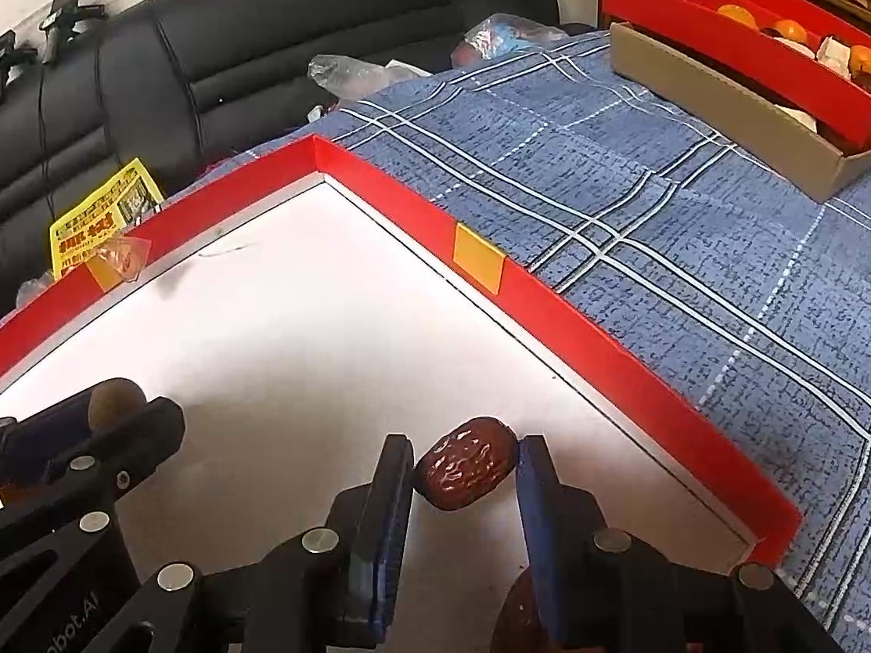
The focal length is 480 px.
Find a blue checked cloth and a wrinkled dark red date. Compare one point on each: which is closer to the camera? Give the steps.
Blue checked cloth: pixel (861, 337), depth: about 16.0 cm
Wrinkled dark red date: pixel (474, 456), depth: about 11.2 cm
Comparison: 11.2 < 16.0
Answer: wrinkled dark red date
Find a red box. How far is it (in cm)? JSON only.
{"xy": [674, 4], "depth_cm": 26.0}
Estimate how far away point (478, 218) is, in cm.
22.1
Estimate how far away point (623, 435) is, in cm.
14.5
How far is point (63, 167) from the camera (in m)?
0.724
